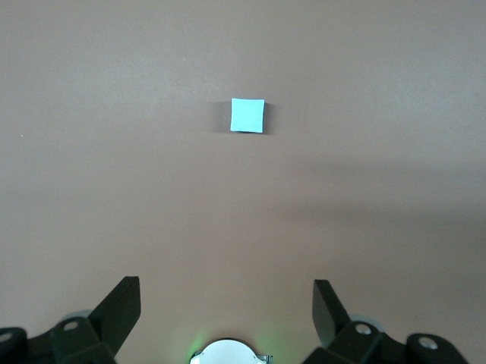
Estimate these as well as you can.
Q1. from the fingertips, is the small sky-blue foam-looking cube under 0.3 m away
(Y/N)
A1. N

